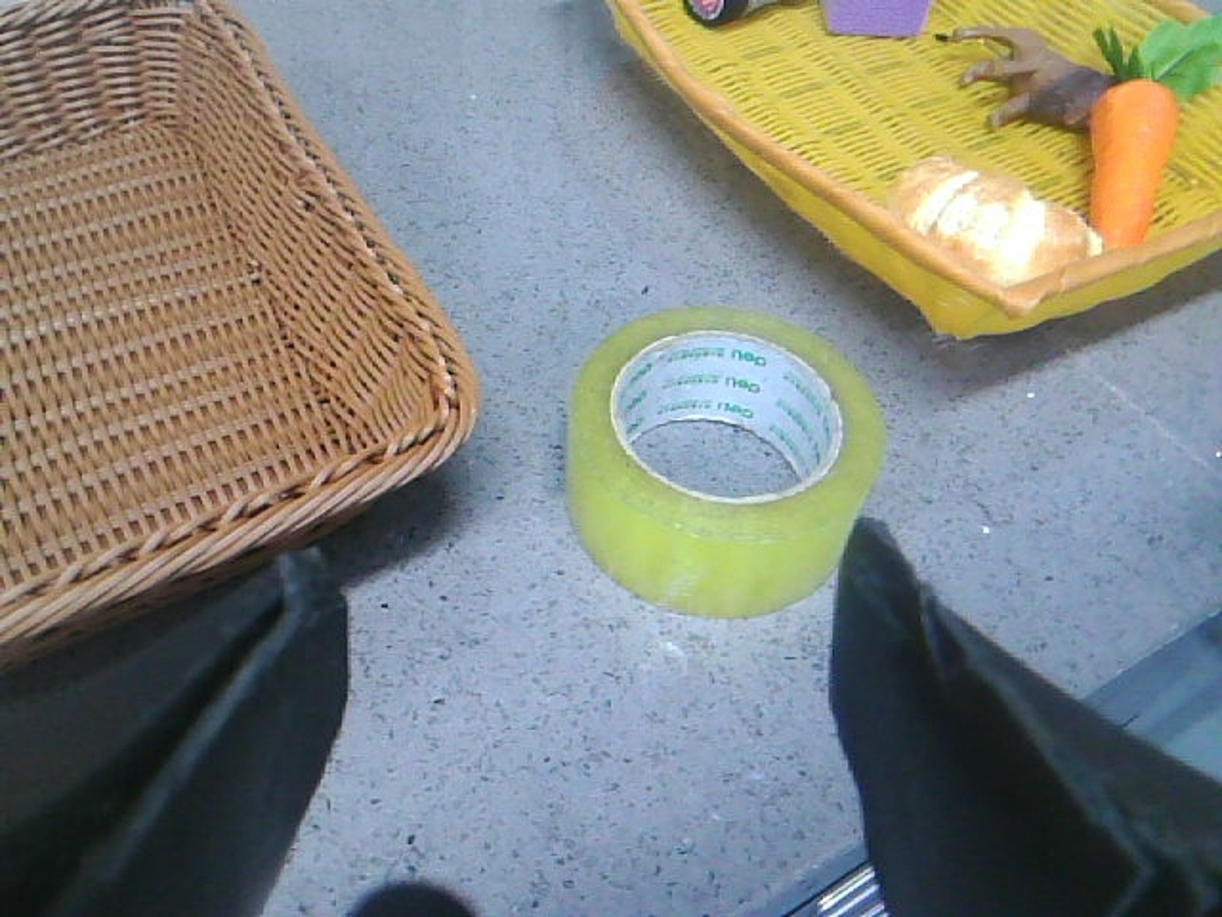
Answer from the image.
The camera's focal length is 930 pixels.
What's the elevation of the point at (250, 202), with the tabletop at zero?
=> It's 1.3 in up.
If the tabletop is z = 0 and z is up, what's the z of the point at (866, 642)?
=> Its height is 7.5 in.
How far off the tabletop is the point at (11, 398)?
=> Its height is 0.6 in.
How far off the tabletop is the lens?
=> It's 11.3 in up.
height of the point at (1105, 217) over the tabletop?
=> It's 1.2 in up.
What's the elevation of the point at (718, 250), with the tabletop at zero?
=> Its height is 0.0 in.
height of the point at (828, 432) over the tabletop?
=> Its height is 1.5 in.
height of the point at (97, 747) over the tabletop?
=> It's 8.6 in up.
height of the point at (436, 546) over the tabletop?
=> Its height is 0.0 in.
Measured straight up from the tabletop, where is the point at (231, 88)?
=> It's 2.3 in up.
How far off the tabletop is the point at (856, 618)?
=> Its height is 7.5 in.
